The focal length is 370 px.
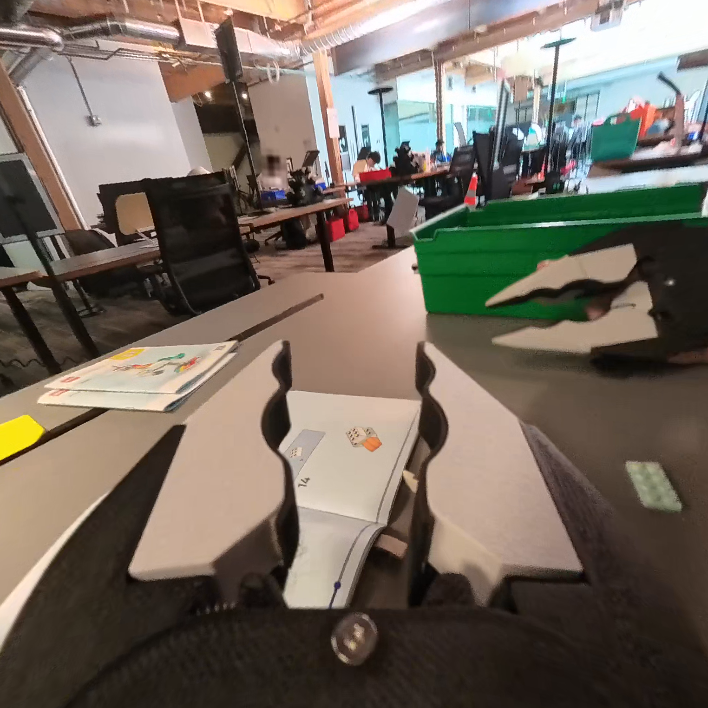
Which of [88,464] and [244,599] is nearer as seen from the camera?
[244,599]

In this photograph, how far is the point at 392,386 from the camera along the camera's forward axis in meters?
0.337

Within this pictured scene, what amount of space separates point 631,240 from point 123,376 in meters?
0.493

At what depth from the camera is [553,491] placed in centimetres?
7.3

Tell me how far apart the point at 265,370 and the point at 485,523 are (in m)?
0.074

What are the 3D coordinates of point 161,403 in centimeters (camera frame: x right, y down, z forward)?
(-18.3, 5.1, 35.8)

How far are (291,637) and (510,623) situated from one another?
0.099 feet

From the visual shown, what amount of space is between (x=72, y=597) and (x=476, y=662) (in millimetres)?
60

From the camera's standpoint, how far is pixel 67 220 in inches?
160.67

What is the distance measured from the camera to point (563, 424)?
25.6 cm

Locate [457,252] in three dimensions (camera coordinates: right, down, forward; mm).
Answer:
(117, -109, 428)

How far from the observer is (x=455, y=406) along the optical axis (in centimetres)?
9.9

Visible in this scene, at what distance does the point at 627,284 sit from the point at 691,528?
172 mm

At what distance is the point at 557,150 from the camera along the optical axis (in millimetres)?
4924

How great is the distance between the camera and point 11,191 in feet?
5.216

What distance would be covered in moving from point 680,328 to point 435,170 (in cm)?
472.5

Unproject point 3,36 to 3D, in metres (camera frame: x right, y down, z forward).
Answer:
(-3.327, -2.985, 3.887)

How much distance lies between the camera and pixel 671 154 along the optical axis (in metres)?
2.984

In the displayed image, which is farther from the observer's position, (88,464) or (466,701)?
(88,464)

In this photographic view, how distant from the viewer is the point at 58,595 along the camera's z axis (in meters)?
0.056
